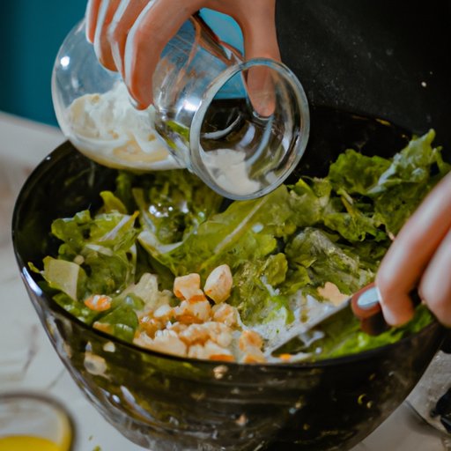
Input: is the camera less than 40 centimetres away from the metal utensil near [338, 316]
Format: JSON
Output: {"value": false}
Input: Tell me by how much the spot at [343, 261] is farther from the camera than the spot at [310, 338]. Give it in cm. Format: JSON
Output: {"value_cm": 13.5}
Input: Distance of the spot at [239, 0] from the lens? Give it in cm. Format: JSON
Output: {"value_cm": 70.0}
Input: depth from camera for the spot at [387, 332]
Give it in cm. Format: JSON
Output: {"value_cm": 57.8}
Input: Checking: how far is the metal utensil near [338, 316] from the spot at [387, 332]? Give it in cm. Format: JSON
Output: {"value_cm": 2.7}
